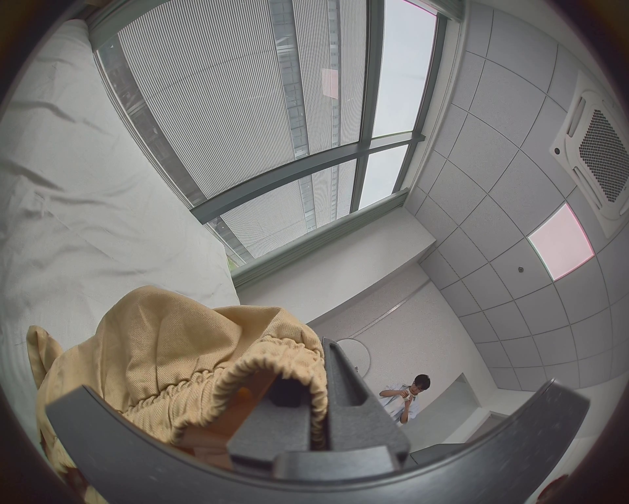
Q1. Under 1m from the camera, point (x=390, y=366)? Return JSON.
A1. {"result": false}

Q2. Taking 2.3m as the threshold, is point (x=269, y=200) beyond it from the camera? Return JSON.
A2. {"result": false}

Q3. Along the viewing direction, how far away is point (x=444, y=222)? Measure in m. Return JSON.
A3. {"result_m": 1.97}

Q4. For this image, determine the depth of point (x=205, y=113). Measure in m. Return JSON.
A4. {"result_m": 0.73}

